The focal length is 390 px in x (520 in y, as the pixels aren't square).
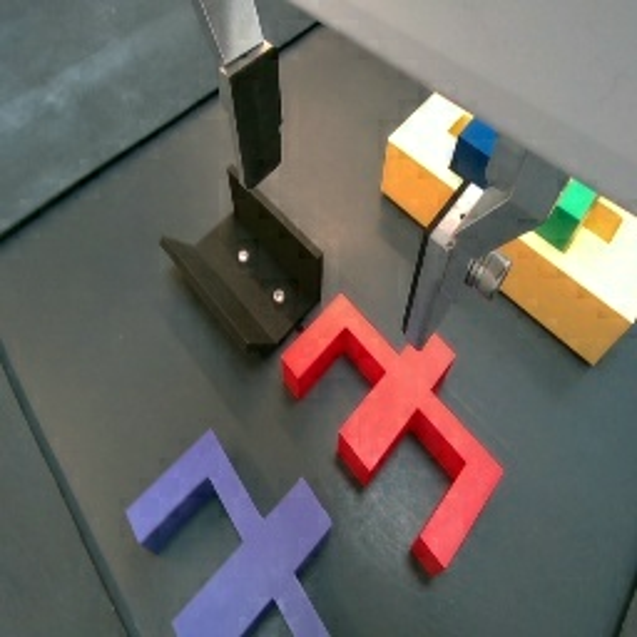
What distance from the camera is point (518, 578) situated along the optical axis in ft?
0.862

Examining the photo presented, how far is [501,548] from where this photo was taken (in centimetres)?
27.1

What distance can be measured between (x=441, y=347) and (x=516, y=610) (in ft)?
0.466

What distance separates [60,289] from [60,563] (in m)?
0.199

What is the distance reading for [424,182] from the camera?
0.369 meters

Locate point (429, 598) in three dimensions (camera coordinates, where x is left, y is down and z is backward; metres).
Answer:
(-0.079, 0.141, -0.258)

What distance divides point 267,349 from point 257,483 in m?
0.083

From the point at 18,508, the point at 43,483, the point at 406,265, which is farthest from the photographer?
the point at 406,265

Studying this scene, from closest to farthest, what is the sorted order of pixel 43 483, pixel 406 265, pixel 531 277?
pixel 43 483 → pixel 531 277 → pixel 406 265

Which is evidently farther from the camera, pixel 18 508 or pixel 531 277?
pixel 531 277

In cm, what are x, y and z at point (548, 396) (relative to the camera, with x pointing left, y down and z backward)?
(-19.7, 4.9, -31.9)

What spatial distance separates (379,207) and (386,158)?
0.131 feet

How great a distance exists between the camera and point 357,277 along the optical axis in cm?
37.3

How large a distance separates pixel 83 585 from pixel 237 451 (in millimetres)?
117

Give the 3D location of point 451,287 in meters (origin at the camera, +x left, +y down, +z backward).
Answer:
(-0.043, -0.007, -0.119)

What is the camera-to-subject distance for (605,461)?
0.973 ft

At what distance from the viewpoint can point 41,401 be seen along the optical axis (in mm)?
319

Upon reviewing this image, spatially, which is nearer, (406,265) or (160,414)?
(160,414)

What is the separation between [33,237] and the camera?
0.397 meters

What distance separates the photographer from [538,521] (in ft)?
0.914

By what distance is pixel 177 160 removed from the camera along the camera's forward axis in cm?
44.5

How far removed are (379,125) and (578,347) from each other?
11.09 inches
